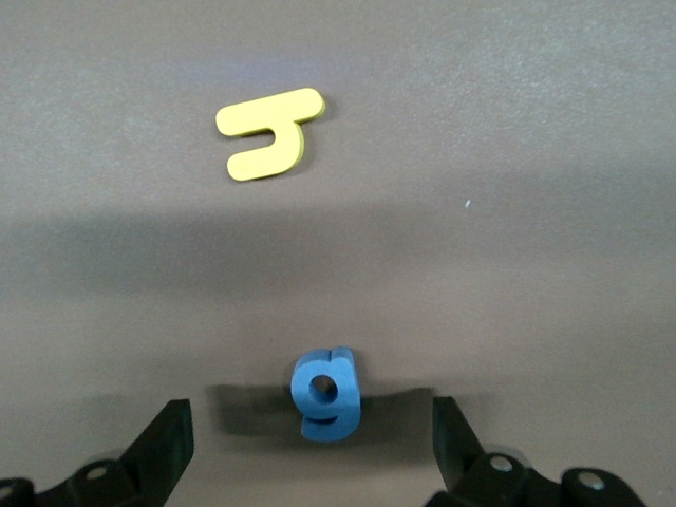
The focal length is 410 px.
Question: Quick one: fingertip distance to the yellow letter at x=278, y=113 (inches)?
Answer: roughly 4.4 inches

